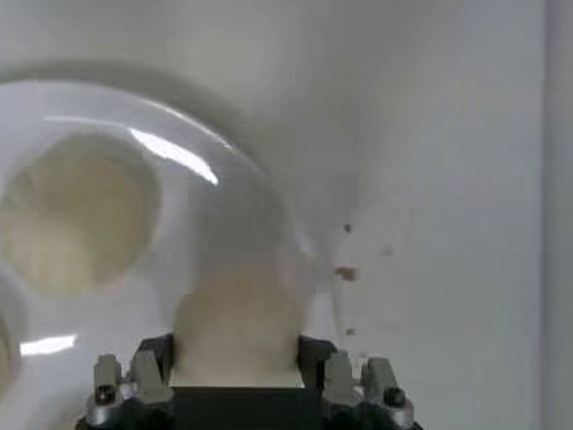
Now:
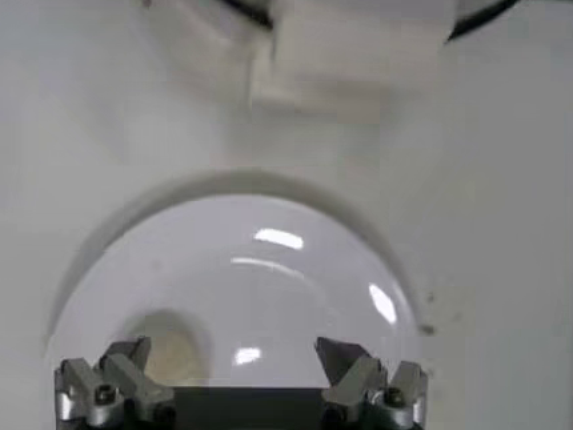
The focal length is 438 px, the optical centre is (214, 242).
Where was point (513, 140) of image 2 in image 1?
[396, 61]
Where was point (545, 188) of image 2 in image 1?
[435, 120]
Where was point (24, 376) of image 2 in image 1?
out of view
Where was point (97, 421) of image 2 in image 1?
on the gripper
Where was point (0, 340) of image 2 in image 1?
out of view
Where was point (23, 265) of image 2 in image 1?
out of view
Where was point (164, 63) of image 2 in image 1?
out of view
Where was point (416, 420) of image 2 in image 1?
on the gripper
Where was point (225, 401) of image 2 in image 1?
on the gripper
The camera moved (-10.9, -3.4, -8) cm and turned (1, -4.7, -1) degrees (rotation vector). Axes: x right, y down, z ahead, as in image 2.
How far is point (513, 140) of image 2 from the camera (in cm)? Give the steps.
Match in image 1: (396, 61)
Lens distortion: small
Without the rotation = (396, 61) rotated by (-1, 4.7, 1) degrees = (441, 67)
Shift in y = 67 - 140 = -73 px
Pixels from centre = 67 - 242 = -175 px
Depth = (focal length · move down - pixels from centre · move ahead) / shift = (438 · (-3.4) - (-175) · (-8)) / (-73) = (-1489.2 - 1400) / (-73) = -2889.2 / (-73) = 39.6 cm
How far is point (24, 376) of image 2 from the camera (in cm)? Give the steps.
Match in image 1: out of view, so can't triangulate
Depth by eye ≈ 35.4 cm
